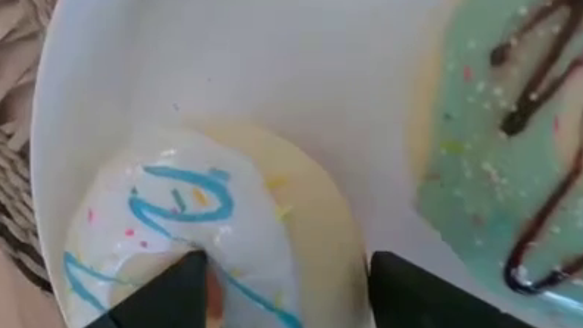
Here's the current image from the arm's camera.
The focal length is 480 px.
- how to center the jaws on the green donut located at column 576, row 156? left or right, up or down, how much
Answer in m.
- 0.047 m to the right / 0.033 m up.
